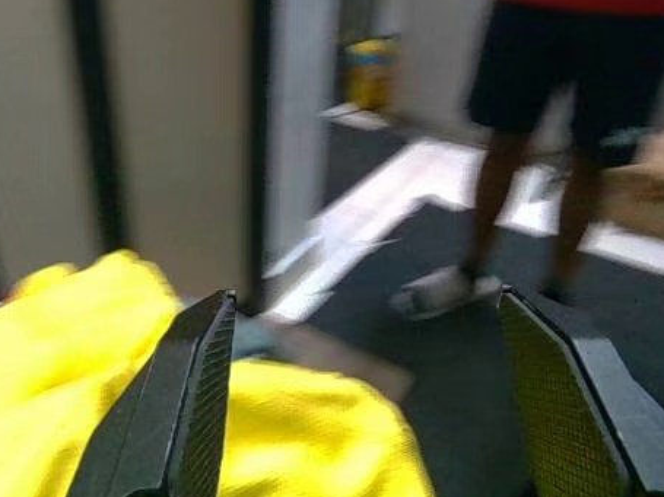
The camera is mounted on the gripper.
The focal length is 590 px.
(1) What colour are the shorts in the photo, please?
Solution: The shorts are black or very dark.
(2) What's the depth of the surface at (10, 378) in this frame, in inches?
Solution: Relative to the camera, the surface at (10, 378) sits at a depth of 7.7 inches.
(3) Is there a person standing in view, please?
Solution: Yes, there is.
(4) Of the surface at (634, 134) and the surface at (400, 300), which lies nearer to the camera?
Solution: Depth-wise, of the surface at (634, 134) and the surface at (400, 300), the nearer is the surface at (634, 134).
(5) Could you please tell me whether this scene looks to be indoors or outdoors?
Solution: Indoors, it seems
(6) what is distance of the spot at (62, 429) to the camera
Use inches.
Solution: The distance from the camera to the spot at (62, 429) comes out to 6.1 inches.
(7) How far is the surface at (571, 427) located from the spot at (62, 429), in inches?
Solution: Measured point to point, the surface at (571, 427) and the spot at (62, 429) are 5.1 inches apart.
